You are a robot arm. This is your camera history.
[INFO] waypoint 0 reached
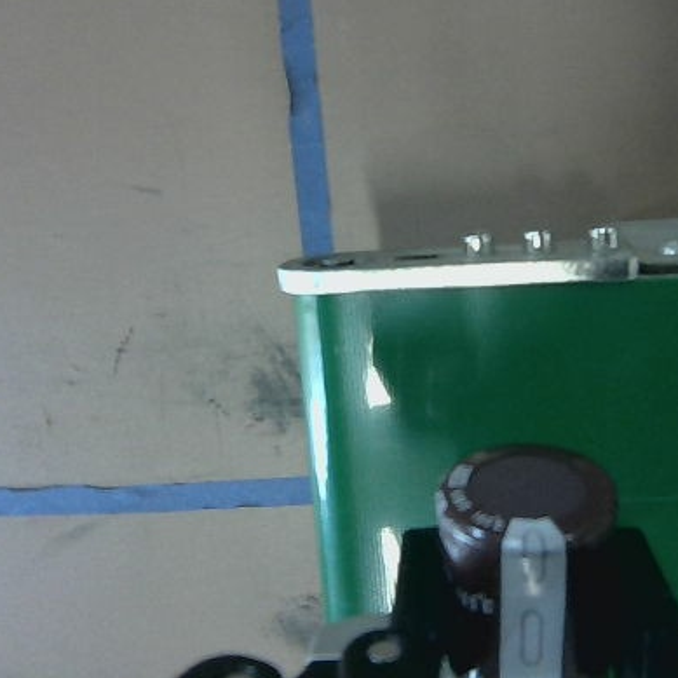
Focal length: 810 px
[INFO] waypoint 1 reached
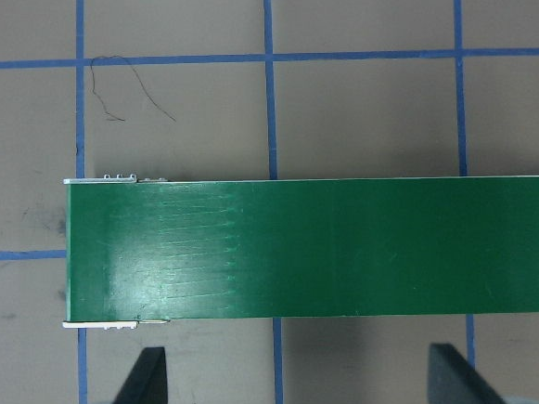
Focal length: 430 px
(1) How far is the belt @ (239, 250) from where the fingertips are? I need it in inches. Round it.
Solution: approx. 12 inches
